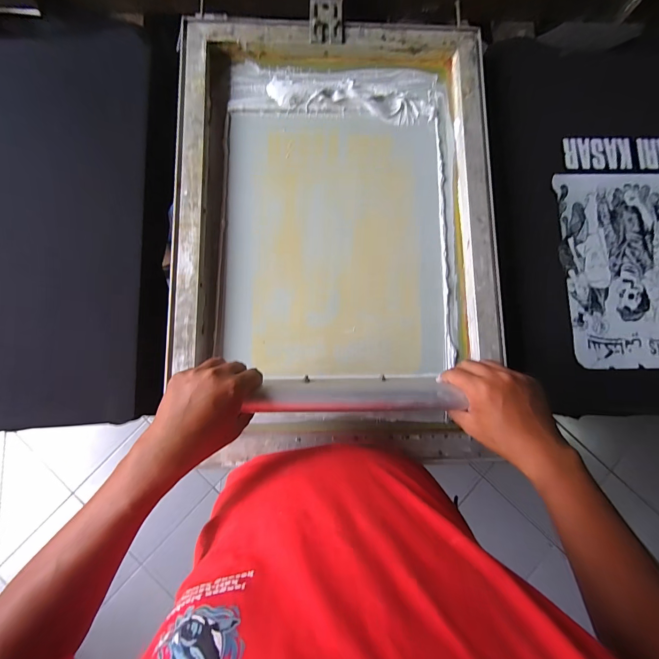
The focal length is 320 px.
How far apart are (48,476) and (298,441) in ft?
5.23

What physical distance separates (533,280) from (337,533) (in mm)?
478

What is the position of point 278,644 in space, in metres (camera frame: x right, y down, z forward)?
(-0.029, 0.173, 0.172)

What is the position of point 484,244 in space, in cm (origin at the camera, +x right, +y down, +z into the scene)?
(22.7, -12.7, 48.5)

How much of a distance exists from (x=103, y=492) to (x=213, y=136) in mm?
502

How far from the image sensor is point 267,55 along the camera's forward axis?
1.690 feet

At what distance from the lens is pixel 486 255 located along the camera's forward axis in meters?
0.48

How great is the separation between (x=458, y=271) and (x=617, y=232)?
0.27 meters

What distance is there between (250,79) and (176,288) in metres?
0.36

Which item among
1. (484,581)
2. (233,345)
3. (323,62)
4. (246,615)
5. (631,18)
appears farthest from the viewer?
(631,18)

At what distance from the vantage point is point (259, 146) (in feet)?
1.63

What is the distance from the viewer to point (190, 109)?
47.3 cm

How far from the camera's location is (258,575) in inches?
8.77

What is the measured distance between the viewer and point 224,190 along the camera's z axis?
19.16 inches

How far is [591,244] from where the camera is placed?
529 millimetres

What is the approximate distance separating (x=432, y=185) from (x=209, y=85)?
0.38 meters

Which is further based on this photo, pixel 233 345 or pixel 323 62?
pixel 323 62

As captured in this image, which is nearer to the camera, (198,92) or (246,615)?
(246,615)

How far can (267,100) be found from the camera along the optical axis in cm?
50.8

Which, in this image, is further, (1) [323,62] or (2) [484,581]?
(1) [323,62]

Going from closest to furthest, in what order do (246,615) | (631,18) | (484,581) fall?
(246,615), (484,581), (631,18)

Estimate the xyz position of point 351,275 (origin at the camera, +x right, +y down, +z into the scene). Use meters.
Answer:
(0.031, -0.081, 0.483)

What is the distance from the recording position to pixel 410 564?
220 mm
